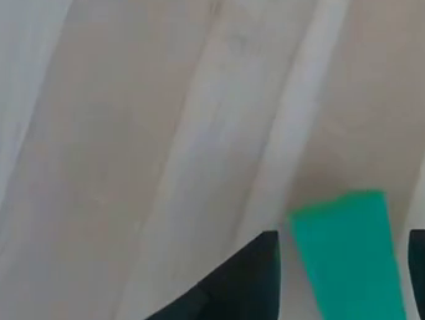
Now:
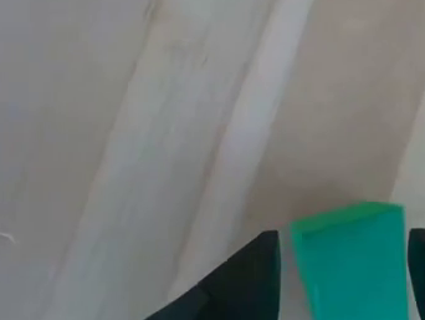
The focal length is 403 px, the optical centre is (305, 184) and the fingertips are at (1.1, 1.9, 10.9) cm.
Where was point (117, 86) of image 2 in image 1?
[184, 82]
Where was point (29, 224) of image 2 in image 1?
[111, 208]
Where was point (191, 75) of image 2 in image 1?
[245, 72]
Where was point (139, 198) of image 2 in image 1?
[200, 185]
